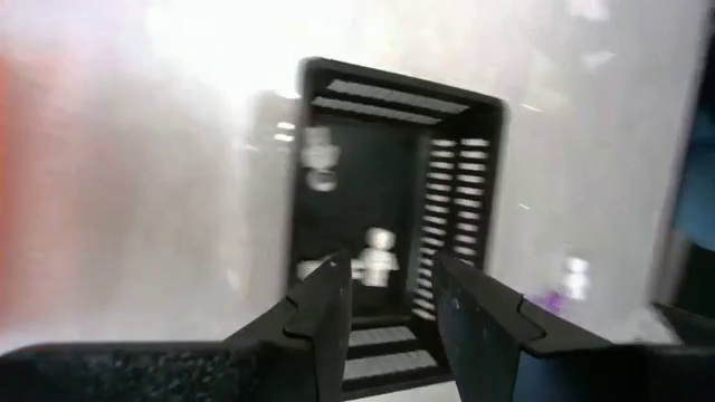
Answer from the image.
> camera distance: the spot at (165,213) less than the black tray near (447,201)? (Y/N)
Y
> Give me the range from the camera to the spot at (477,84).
Roughly 25.0 centimetres from the viewpoint.
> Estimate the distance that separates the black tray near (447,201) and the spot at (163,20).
approx 17.8 centimetres
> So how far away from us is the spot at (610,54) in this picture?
Close to 29.9 centimetres.
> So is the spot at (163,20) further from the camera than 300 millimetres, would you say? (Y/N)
N
